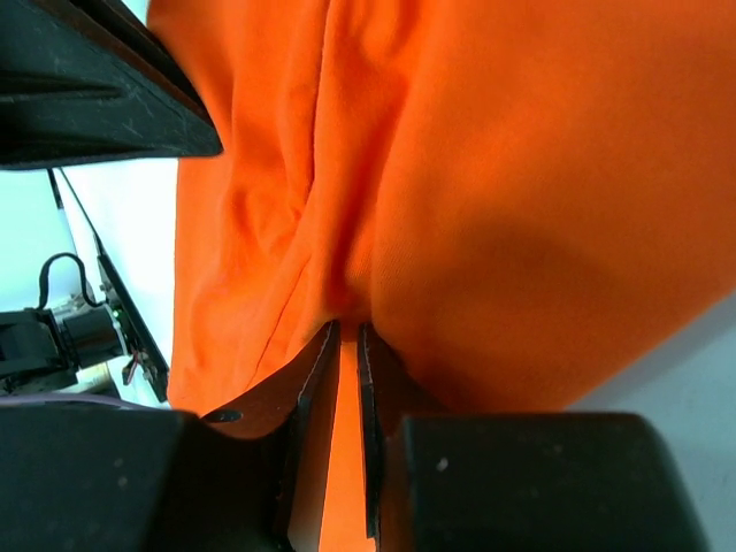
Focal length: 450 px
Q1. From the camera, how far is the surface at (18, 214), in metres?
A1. approx. 0.677 metres

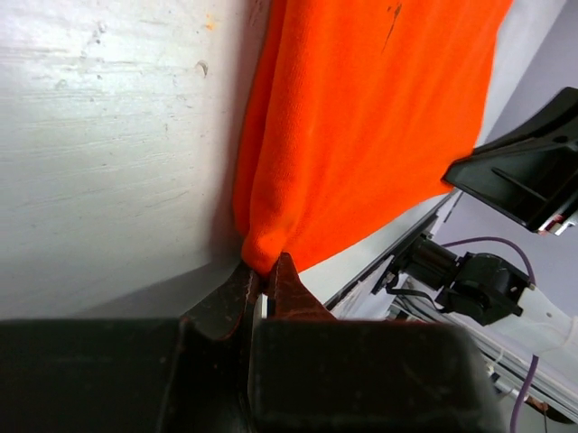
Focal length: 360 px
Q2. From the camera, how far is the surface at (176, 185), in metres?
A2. approx. 0.096 metres

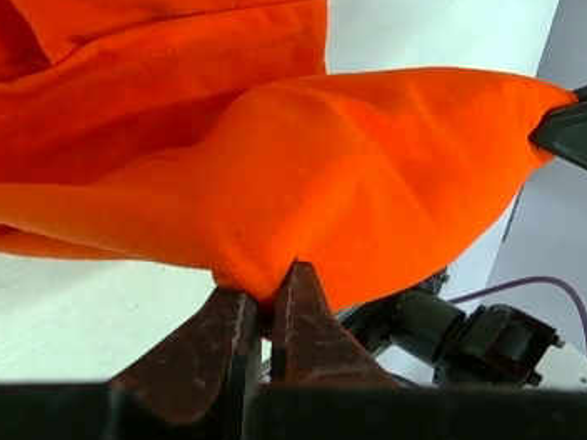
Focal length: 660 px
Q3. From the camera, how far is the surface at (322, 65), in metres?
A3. approx. 0.348 metres

